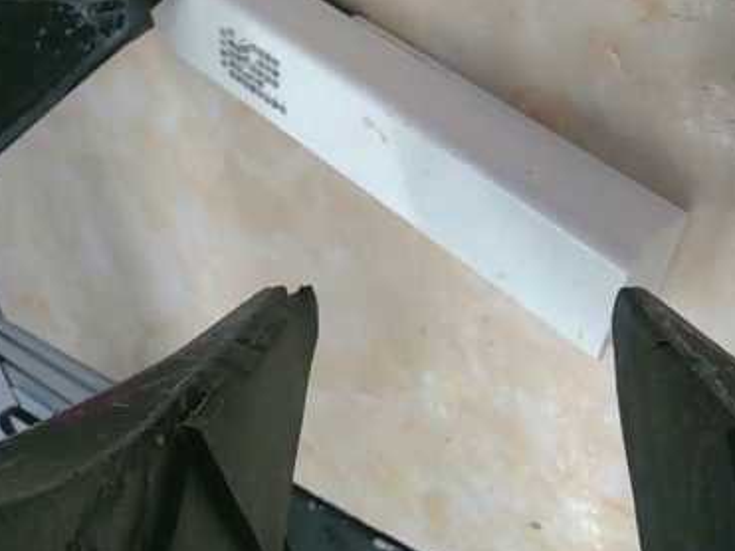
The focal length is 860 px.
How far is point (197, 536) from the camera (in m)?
0.088
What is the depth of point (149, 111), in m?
0.329
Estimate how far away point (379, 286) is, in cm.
26.9
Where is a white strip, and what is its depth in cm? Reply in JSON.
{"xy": [561, 230], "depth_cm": 16.9}
